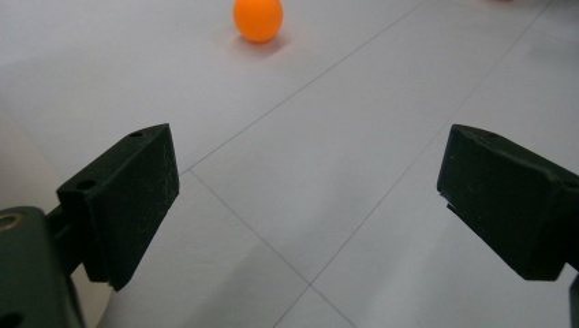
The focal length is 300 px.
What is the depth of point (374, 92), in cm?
21.1
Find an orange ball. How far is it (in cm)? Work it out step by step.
Location: (258, 14)
Edges: (235, 21), (281, 21)
Size in the image = 281 − 235 = 46 px
Real size ≈ 3.6 cm
Distance = focal length × real size / size in the image = 300 × 3.6 / 46 = 23.5 cm
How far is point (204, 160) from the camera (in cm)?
16.9
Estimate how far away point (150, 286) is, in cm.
12.8
